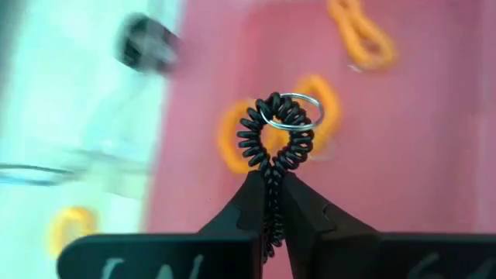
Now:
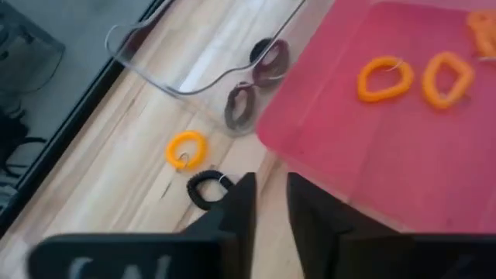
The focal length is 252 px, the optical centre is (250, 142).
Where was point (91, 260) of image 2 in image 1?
on the gripper
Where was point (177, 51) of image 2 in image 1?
[25, 95]
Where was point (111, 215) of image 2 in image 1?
out of view
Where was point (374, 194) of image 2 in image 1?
hidden
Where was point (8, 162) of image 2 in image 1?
out of view
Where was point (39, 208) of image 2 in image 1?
out of view
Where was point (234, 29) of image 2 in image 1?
[78, 51]
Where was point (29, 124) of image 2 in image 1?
out of view
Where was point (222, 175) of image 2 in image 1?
hidden
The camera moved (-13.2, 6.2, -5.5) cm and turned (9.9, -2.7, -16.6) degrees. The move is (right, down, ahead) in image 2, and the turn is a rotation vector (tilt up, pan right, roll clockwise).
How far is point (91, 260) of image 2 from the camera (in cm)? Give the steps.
Match in image 1: it moves with the camera, so can't triangulate
Depth ≈ 3.6 cm
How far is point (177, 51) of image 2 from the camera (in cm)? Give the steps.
Match in image 1: (25, 95)
Lens distortion: small
Corrected for the turn = (25, 95) rotated by (-9.9, 2.7, 16.6) degrees = (68, 84)
Shift in x = 68 − 177 = -109 px
Pixels from centre = 68 − 250 = -182 px
Depth = (focal length × move right − pixels from centre × move ahead) / shift = (252 × (-13.2) − (-182) × (-5.5)) / (-109) = (-3326.4 − 1001) / (-109) = -4327.4 / (-109) = 39.7 cm
